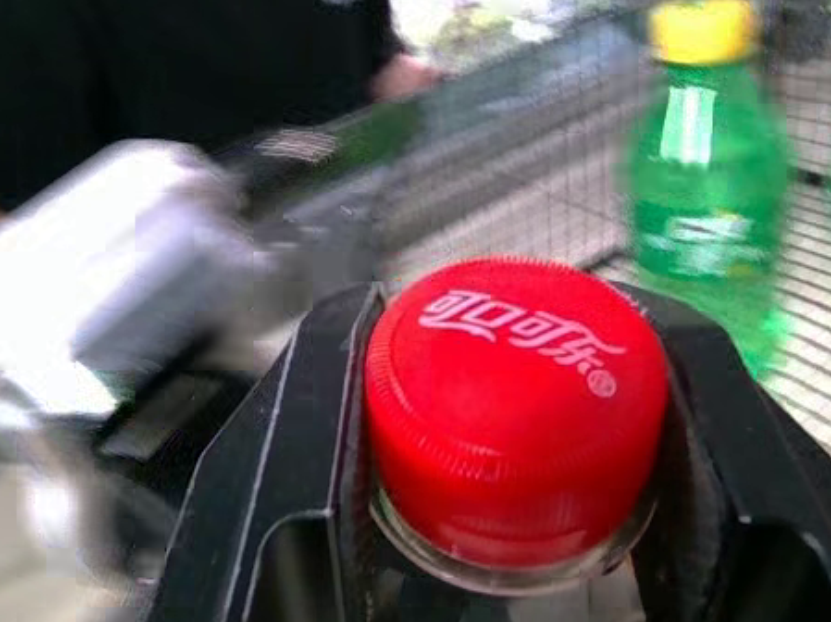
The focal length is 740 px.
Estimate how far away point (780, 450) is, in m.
0.06
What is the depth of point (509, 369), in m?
0.07
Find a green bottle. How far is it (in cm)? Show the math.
Position in the image: (709, 152)
Endpoints: (626, 180), (786, 186)
Size in the image = sqrt((786 - 626)**2 + (186 - 180)**2) = 160 px
Physical size ~ 5.5 cm
Depth = focal length * physical size / size in the image = 740 * 5.5 / 160 = 25.4 cm
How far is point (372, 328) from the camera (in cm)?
8.0
